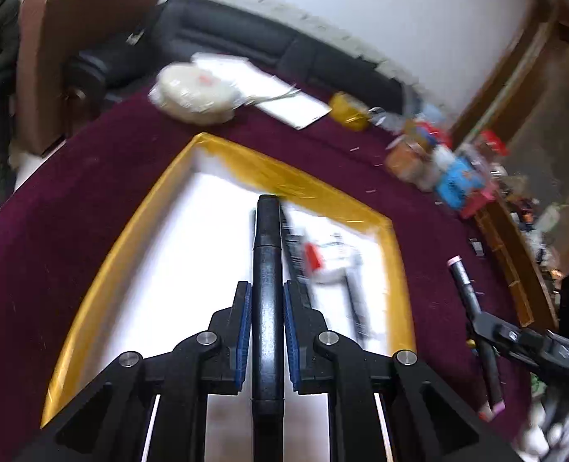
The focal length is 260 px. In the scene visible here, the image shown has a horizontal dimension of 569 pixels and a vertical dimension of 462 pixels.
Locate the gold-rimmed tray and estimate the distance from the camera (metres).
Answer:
(120,266), 0.136 metres

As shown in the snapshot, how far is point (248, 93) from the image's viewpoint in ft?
1.353

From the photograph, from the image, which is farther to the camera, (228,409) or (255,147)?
(255,147)

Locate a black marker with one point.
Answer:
[266, 266]

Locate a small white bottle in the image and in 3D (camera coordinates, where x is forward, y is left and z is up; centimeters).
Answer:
[329, 259], at (21.8, -3.8, -2.5)

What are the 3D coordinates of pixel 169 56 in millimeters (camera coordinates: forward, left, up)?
(1043, 597, 933)

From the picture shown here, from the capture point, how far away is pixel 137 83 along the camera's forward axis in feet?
3.037

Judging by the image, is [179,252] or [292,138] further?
[292,138]

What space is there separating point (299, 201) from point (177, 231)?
0.433 feet

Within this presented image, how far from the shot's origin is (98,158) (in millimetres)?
192

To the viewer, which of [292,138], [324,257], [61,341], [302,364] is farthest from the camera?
[292,138]

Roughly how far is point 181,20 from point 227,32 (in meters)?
0.287

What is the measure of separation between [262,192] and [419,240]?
0.933 feet

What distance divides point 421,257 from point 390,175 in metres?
0.203

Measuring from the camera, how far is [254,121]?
37.1 cm

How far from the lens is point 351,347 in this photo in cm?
7.6

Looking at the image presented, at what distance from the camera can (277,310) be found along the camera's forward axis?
0.110 metres

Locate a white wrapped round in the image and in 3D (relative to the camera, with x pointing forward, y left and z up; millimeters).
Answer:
[196, 95], at (261, 102, 161)

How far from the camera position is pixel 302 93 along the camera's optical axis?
0.562m

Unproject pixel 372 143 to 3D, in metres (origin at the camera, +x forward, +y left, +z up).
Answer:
(0.571, -0.216, 0.208)

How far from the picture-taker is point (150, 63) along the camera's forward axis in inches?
38.26
